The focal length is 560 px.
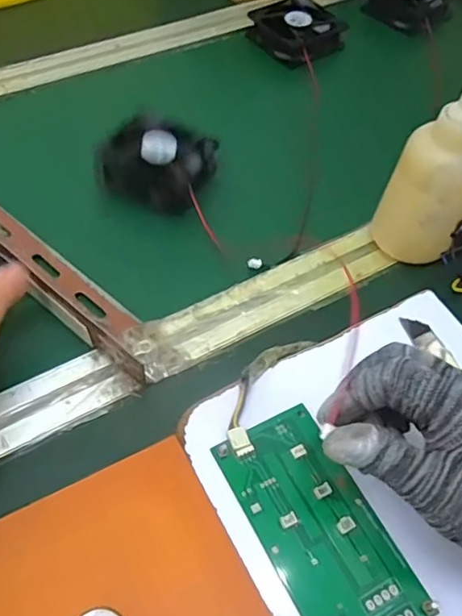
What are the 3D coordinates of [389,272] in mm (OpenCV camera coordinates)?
(124, -26, 440)

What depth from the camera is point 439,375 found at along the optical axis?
0.877 ft

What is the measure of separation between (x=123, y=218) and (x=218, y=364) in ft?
0.505

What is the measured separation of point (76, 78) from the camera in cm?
56.9

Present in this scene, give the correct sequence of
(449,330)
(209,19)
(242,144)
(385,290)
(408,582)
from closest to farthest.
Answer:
(408,582) → (449,330) → (385,290) → (242,144) → (209,19)

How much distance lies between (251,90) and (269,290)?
28.4cm

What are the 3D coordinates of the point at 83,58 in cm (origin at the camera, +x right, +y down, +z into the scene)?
(-14.9, -25.1, 59.1)

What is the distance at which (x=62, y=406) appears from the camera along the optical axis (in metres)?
0.363

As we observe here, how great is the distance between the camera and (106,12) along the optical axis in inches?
27.99

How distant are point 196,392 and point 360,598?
0.161 metres

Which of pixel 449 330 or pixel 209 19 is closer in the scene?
pixel 449 330

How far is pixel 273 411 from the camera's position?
0.345 m

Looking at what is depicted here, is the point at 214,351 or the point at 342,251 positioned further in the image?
the point at 342,251

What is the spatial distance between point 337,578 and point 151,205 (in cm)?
30.5

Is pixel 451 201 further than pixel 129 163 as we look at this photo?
No

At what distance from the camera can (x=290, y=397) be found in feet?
1.155

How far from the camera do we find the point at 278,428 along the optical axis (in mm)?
338

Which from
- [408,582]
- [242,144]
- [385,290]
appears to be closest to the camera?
[408,582]

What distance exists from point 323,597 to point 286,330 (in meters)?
0.177

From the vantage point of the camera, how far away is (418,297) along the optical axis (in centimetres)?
40.2

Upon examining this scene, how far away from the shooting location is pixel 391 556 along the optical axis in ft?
0.981

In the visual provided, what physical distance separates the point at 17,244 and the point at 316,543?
304 millimetres

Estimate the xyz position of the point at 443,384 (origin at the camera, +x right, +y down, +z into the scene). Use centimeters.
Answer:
(10.0, 3.7, 26.2)
